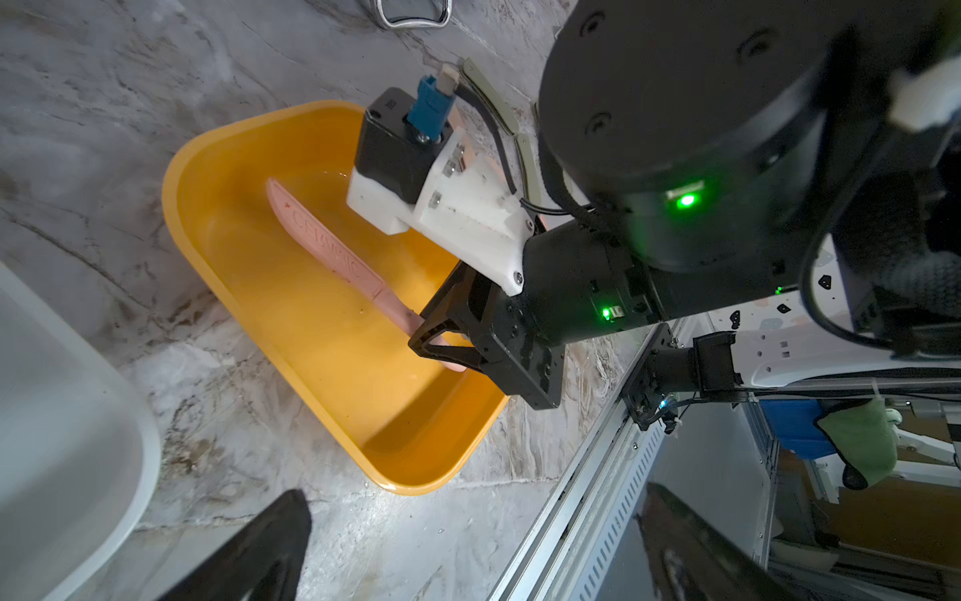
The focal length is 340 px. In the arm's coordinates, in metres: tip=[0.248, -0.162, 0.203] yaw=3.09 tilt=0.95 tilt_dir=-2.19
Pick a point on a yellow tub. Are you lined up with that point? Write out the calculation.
Yellow tub: pixel (408, 414)
Going straight down, the gripper lands at: (315, 452)
Error right in the image: about 0.069 m
Error up in the image: about 0.025 m
Image right, in the arm's axes = (cos(yaw), sin(yaw)) = (cos(3.09), sin(3.09)) = (-0.999, 0.052)
Image up, in the arm's axes = (-sin(yaw), cos(yaw)) = (-0.052, -0.999)
Move = error right * image right + error up * image up = 0.069 * (-0.999, 0.052) + 0.025 * (-0.052, -0.999) = (-0.070, -0.021) m
New position = tip + move = (0.248, -0.162) + (-0.070, -0.021) = (0.178, -0.183) m
Distance to move = sqrt((-0.070)^2 + (-0.021)^2) = 0.073 m
Lined up (within 0.02 m)? 0.073 >= 0.02, so no
